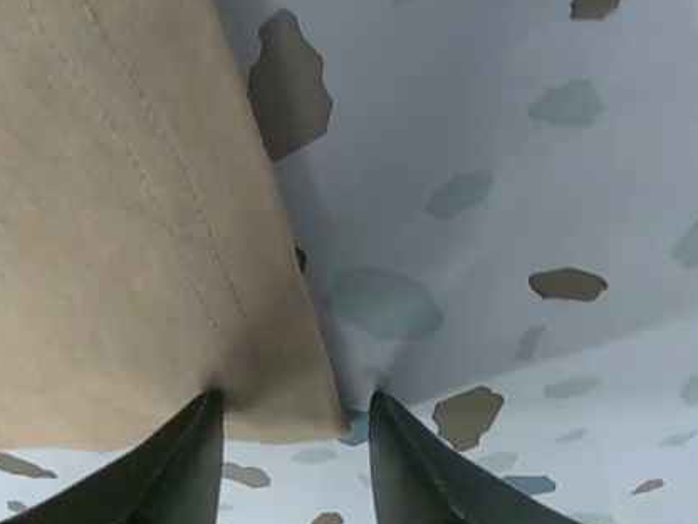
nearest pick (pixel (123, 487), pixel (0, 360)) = pixel (123, 487)
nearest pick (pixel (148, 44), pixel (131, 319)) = pixel (148, 44)
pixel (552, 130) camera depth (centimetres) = 10.0
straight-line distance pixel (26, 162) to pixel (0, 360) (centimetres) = 5.8
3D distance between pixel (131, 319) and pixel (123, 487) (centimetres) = 5.0
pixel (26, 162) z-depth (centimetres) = 10.4
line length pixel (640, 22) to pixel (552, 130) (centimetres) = 1.7
